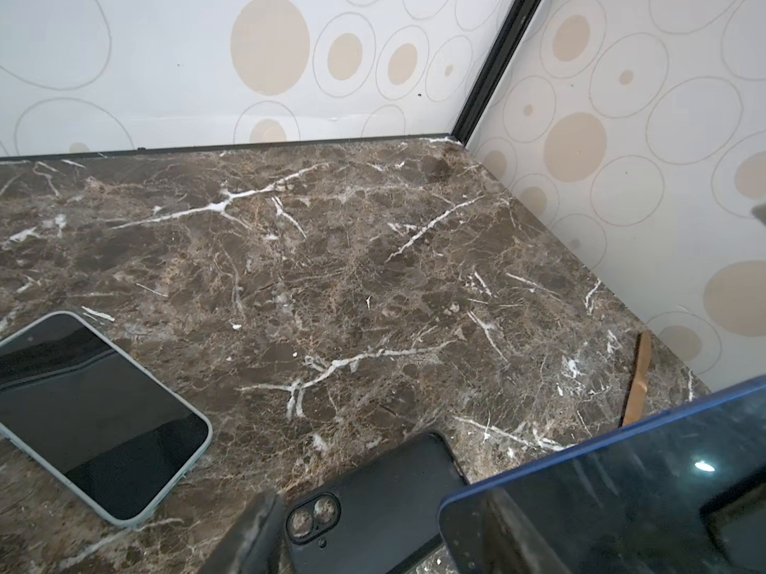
Which side edge of the image is the blue-edged phone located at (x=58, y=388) not close to, right or left?
Right
Suppose the right side of the image were blacked out. Would the blue-edged phone be hidden?
No
